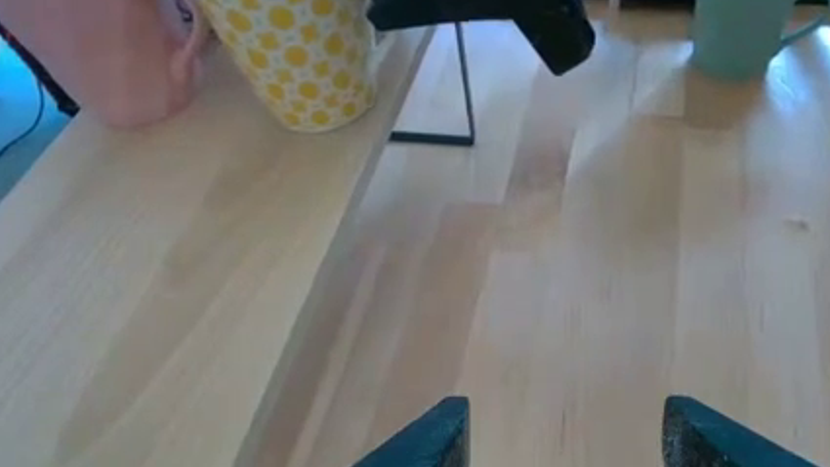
To touch the pink mug located at (77, 2), the robot must shift its gripper 215 millimetres to the left, 91 millimetres up and 233 millimetres forward.
